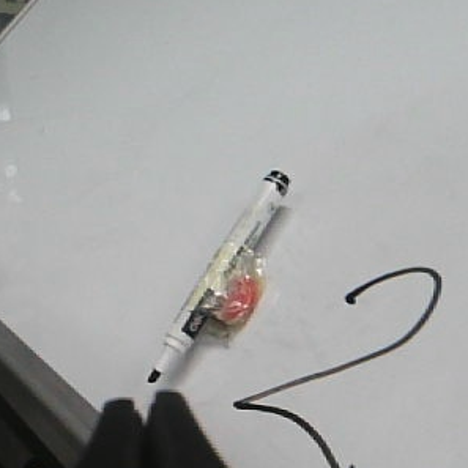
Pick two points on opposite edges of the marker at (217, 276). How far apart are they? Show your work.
True span ≈ 14.3 cm
Opposite edges: (151, 381), (283, 174)
Span in the image = sqrt((283 - 151)^2 + (381 - 174)^2) = 246 px
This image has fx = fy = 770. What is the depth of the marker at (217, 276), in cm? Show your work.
Depth = focal length * true span / span in the image = 770 * 14.3 / 246 = 44.8 cm
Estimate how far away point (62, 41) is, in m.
0.821
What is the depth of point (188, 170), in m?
0.537
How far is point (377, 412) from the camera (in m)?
0.337
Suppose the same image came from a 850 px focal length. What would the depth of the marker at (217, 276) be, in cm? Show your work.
Depth = focal length * true span / span in the image = 850 * 14.3 / 246 = 49.4 cm
